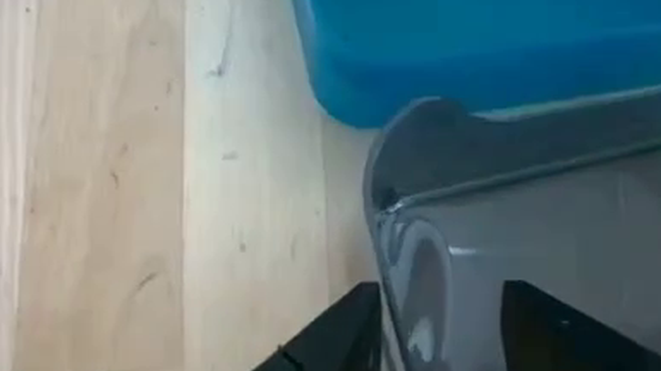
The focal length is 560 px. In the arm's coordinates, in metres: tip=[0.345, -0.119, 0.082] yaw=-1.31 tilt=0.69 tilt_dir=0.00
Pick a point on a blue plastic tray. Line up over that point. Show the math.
Blue plastic tray: pixel (495, 0)
Where the gripper would land: (367, 333)
Error right in the image ≈ 0.050 m
Error up in the image ≈ 0.132 m
Image right, in the arm's axes = (cos(yaw), sin(yaw)) = (cos(-1.31), sin(-1.31)) = (0.258, -0.966)
Image up, in the arm's axes = (-sin(yaw), cos(yaw)) = (0.966, 0.258)
Move = error right × image right + error up × image up = 0.050 × (0.258, -0.966) + 0.132 × (0.966, 0.258) = (0.140, -0.014) m
Goal = tip + move = (0.345, -0.119) + (0.140, -0.014) = (0.485, -0.133) m
Distance to move = √(0.140² + (-0.014)²) = 0.141 m
Lined up to begin with (within 0.02 m)? 0.141 ≥ 0.02, so no
